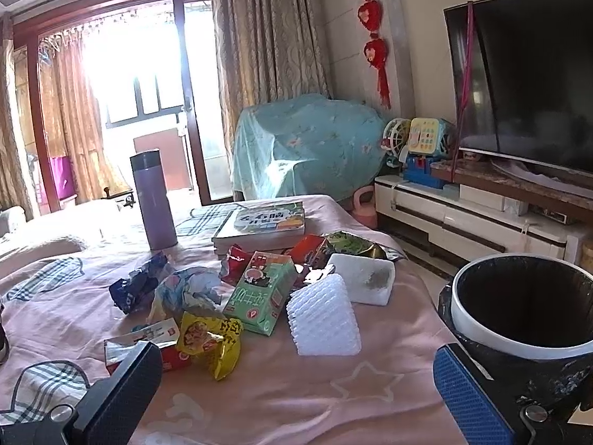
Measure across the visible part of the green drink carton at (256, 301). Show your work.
True span ≈ 8.7 cm
Endpoints: (244, 328), (278, 254)
Span in the image = √((278 − 244)² + (328 − 254)²) = 81 px
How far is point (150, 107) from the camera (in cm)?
327.4
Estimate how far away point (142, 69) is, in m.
2.987
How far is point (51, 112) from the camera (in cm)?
265.7
